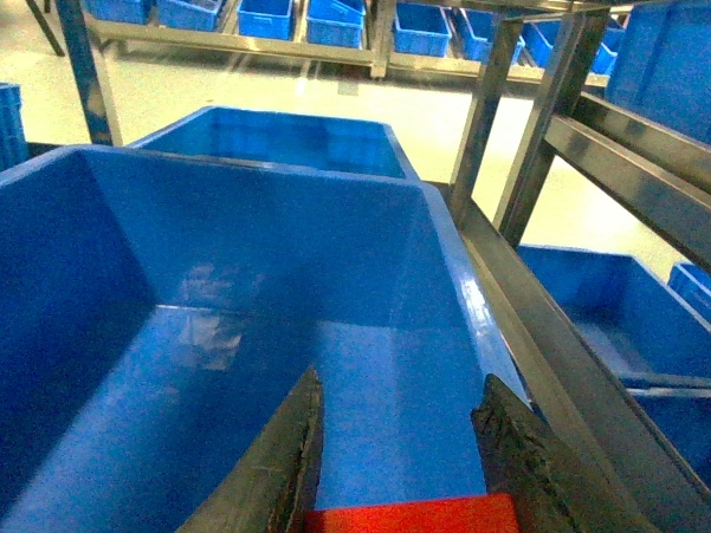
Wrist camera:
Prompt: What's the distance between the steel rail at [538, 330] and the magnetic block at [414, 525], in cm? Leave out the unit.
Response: 54.4

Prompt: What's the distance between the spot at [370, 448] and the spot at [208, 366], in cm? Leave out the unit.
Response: 17.3

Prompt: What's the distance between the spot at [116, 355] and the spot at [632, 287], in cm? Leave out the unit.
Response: 114.4

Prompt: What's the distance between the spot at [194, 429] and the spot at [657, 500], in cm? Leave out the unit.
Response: 36.0

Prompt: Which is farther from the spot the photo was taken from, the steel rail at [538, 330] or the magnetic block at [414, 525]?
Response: steel rail

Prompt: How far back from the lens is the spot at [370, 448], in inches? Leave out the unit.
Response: 15.1

